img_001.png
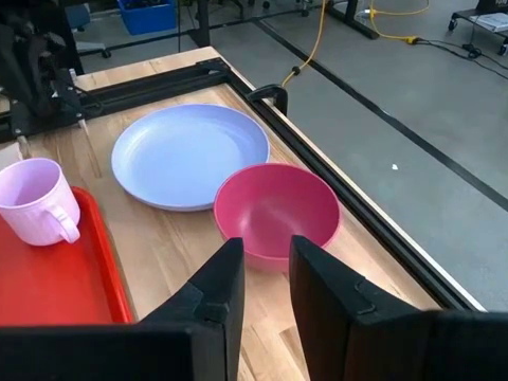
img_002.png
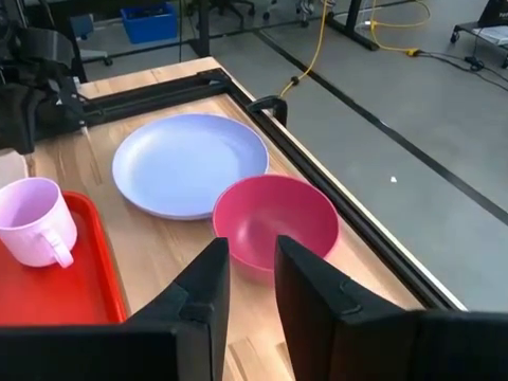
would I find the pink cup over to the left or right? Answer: left
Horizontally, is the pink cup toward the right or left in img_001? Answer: left
